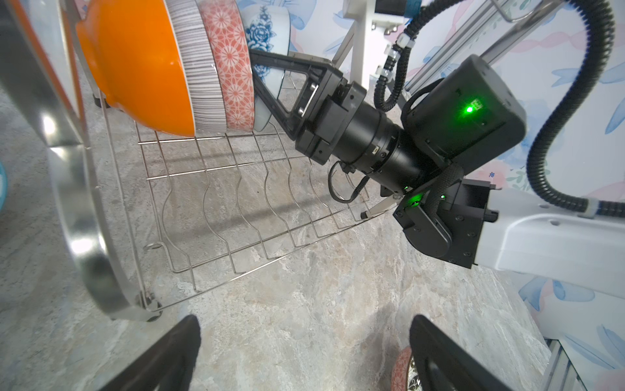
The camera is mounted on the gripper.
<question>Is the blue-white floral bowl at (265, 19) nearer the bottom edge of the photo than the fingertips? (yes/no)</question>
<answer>no</answer>
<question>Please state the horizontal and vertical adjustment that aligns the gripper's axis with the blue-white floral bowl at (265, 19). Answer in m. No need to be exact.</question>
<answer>0.03 m left, 0.13 m up</answer>
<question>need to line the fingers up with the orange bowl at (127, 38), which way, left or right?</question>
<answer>left</answer>
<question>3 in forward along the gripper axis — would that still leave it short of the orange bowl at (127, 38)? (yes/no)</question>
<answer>yes</answer>
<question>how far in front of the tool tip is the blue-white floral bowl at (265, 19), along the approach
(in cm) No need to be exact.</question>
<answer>18 cm</answer>
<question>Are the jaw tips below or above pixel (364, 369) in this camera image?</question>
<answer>above</answer>
